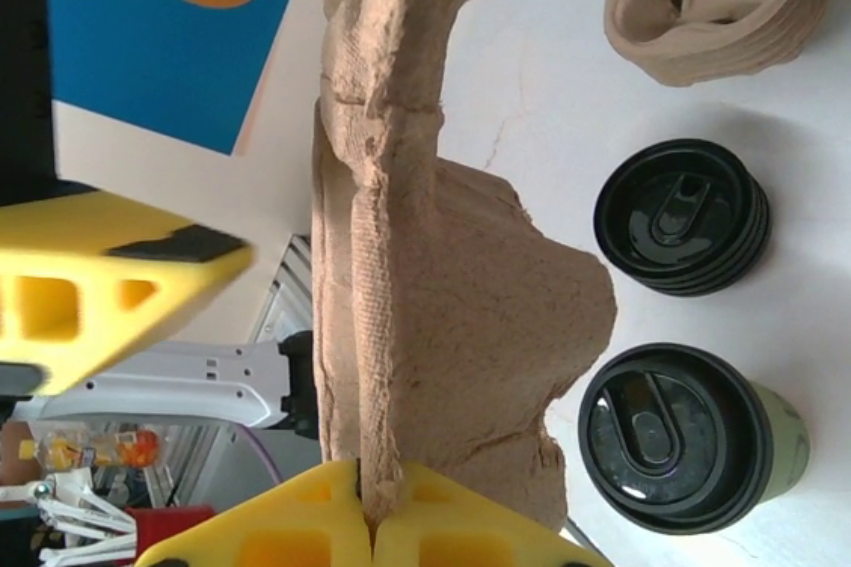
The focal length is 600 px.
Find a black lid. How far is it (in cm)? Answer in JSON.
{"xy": [675, 432], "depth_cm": 26.6}
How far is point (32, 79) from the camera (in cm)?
14.0
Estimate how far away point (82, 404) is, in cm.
41.3
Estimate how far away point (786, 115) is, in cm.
36.2
